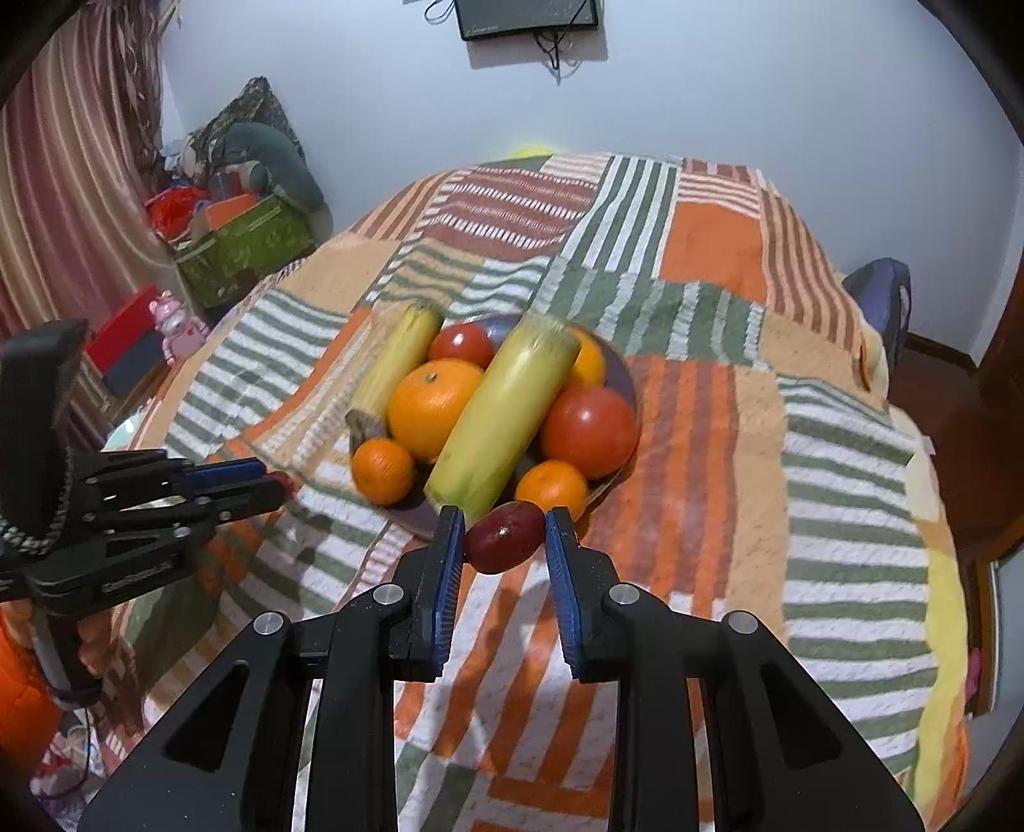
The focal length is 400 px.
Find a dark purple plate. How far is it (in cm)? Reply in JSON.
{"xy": [410, 512], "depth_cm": 21.4}
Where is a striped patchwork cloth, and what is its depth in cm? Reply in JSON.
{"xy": [776, 492], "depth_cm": 18.1}
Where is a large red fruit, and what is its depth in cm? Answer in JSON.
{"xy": [592, 429], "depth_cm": 18.5}
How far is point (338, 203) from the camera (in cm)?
130.9
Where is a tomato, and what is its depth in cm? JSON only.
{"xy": [467, 342], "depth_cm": 26.2}
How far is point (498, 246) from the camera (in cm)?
40.1
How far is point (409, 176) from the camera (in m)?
1.180
